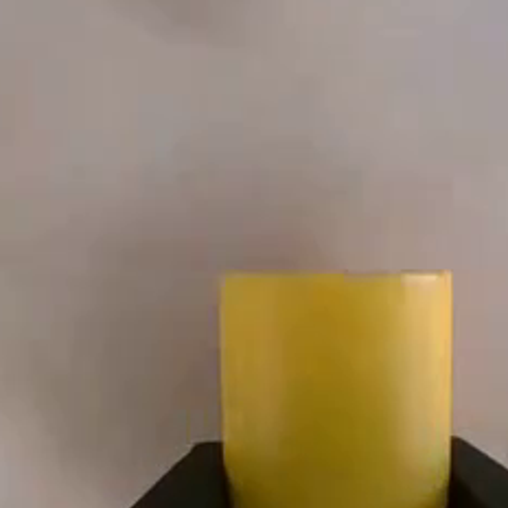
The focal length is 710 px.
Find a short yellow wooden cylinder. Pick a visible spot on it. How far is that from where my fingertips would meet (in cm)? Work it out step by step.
Where the fingertips would meet: pixel (326, 471), depth ≈ 10.9 cm
Short yellow wooden cylinder: pixel (336, 480), depth ≈ 8.3 cm
Ahead = object depth − fingertip depth = 8.3 − 10.9 = -2.6 cm
Right of the fingertips ≈ -0.1 cm
Down from the fingertips ≈ -0.3 cm
Distance = √(ahead² + right² + down²) = √((-2.6)² + (-0.1)² + (-0.3)²) = 2.6 cm
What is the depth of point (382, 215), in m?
0.112
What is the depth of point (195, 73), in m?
0.110
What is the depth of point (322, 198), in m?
0.112
